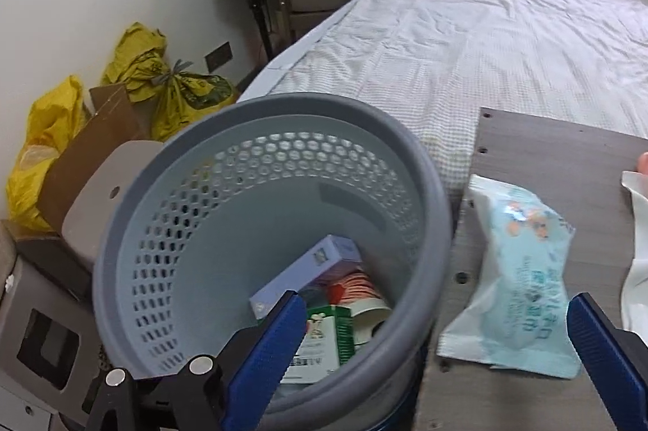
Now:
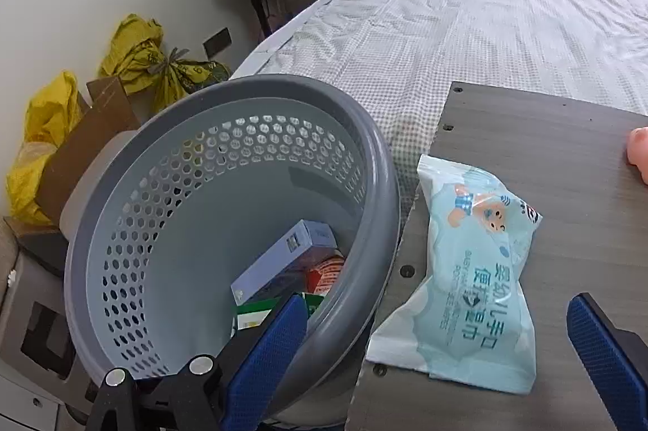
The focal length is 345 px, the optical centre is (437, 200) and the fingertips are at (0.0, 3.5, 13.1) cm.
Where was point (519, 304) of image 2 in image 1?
[565, 300]
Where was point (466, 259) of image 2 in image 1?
[526, 263]
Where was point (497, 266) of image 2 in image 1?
[548, 269]
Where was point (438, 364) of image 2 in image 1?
[500, 355]
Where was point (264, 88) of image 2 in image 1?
[302, 106]
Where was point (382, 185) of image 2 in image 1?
[440, 201]
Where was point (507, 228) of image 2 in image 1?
[550, 238]
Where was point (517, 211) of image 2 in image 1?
[556, 224]
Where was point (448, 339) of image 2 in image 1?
[511, 332]
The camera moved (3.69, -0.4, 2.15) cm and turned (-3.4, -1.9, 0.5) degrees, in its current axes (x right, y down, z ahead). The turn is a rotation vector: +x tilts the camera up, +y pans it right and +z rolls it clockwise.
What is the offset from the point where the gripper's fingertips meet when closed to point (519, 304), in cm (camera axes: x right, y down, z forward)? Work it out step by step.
In image 1: (565, 300)
Lens distortion: too large to triangulate
Estimated depth ≈ 14.3 cm
Right of the camera ≈ 3.6 cm
Down from the camera ≈ 4.5 cm
From the fingertips = (right, down, depth) − fingertips = (3.6, 4.5, 14.3) − (0.0, 3.5, 13.1) = (3.6, 1.0, 1.2) cm
Between the fingers? maybe
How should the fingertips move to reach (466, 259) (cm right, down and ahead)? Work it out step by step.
In image 1: (526, 263)
Lens distortion: small
Corrected for the turn = (526, 263) rotated by (3.4, 1.9, -0.5) degrees = (538, 242)
Parallax in x = 538 − 466 = 72 px
Pixels from centre = 538 − 437 = 101 px
Depth = (focal length × move right − pixels from centre × move ahead) ÷ parallax = (345 × 3.69 − 101 × 2.15) ÷ 72 = (1273.05 − 217.15) ÷ 72 = 1055.9 ÷ 72 = 14.7 cm
Right of the camera = (x − centre x) × depth ÷ focal length = (466 − 437) × 14.7 ÷ 345 = 1.2 cm
Down from the camera = (y − centre y) × depth ÷ focal length = (259 − 200) × 14.7 ÷ 345 = 2.5 cm
From the fingertips = (right, down, depth) − fingertips = (1.2, 2.5, 14.7) − (0.0, 3.5, 13.1) = (1.2, -1.0, 1.6) cm
Between the fingers? no
